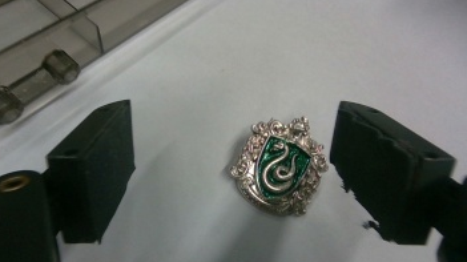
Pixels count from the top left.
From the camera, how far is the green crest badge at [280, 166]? 11.3 centimetres
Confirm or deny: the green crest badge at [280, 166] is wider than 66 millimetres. no
